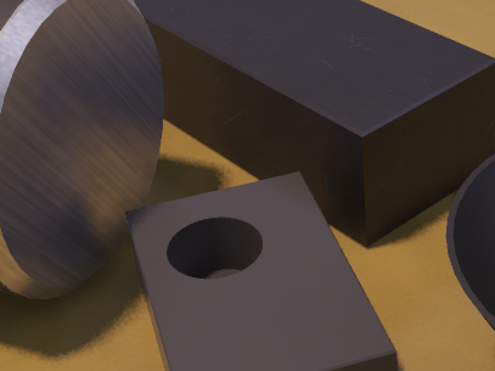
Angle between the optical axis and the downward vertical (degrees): 54
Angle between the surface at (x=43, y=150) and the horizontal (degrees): 90
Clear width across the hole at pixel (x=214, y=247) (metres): 0.025
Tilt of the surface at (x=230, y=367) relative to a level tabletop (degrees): 0
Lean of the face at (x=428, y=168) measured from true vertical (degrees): 0
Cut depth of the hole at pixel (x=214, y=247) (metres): 0.018
